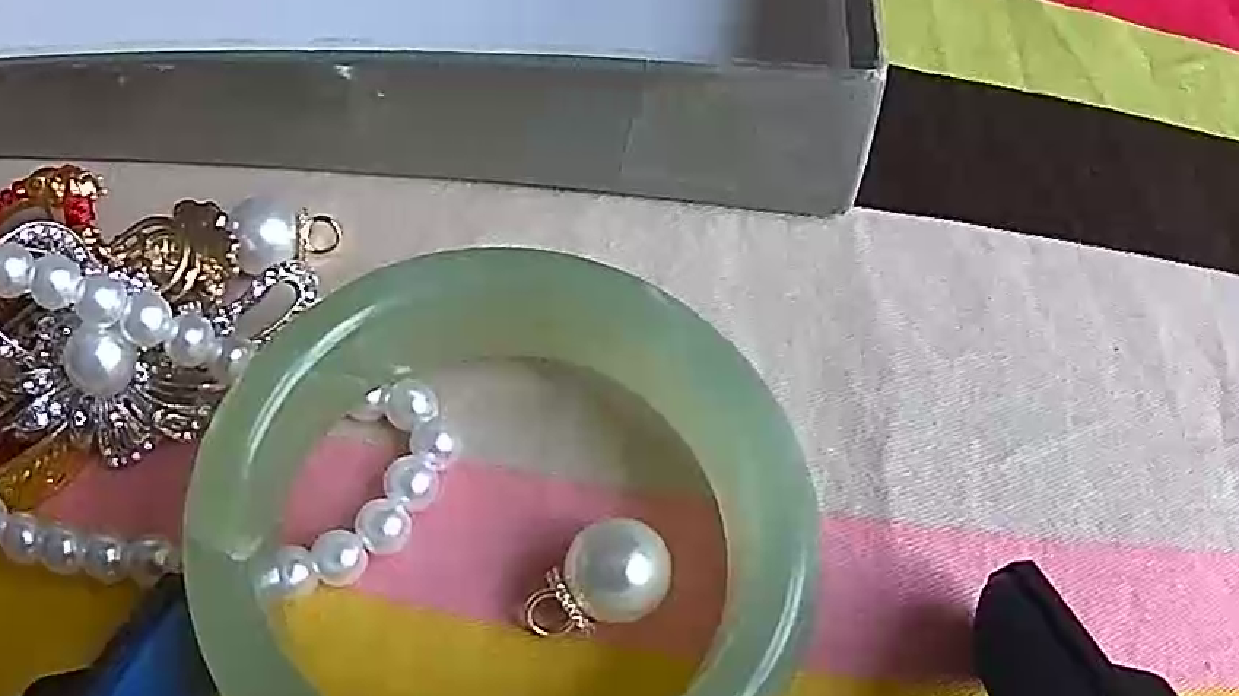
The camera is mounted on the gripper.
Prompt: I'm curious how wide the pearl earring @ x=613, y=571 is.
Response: About 1.2 centimetres.

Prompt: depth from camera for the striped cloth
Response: About 14.7 centimetres.

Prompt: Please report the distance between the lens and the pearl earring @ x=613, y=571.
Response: About 10.8 centimetres.

